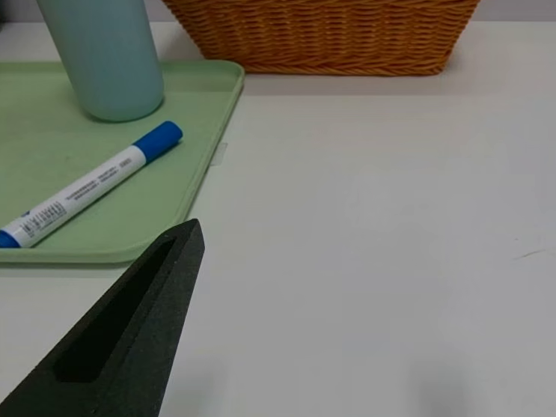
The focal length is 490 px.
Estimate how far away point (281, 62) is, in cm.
44.0
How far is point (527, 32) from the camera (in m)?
0.532
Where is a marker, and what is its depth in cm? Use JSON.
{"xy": [87, 185], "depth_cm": 29.1}
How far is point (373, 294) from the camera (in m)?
0.244
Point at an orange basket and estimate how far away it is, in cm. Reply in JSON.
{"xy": [319, 32], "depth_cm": 41.2}
